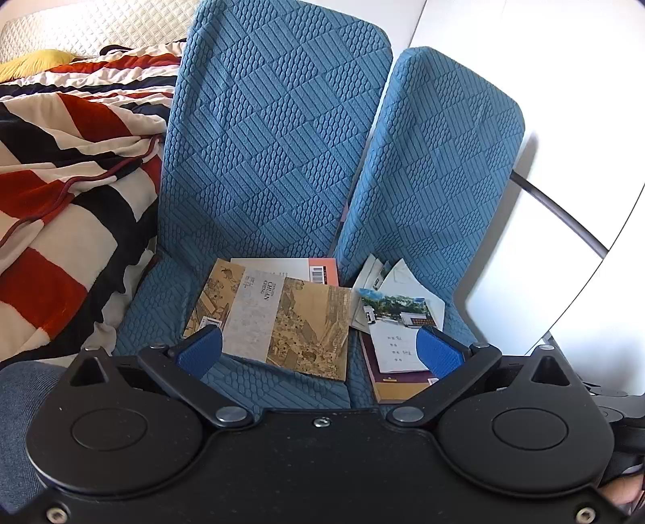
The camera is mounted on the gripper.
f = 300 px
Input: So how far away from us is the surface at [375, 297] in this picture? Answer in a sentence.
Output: The surface at [375, 297] sits about 608 millimeters away.
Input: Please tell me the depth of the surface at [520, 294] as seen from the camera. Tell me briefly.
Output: Around 614 millimeters.
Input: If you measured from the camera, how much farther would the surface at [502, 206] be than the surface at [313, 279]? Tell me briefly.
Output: About 111 millimeters further away.
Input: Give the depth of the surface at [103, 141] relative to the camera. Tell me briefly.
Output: Approximately 468 millimeters.
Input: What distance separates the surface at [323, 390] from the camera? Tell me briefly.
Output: Maybe 421 millimeters.
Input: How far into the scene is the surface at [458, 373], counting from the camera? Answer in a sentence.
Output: It's 76 millimeters away.
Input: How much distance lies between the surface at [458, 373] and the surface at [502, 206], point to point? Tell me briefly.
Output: Best guess: 780 millimeters.
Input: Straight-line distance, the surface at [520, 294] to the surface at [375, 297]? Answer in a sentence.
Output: I get 377 millimeters.
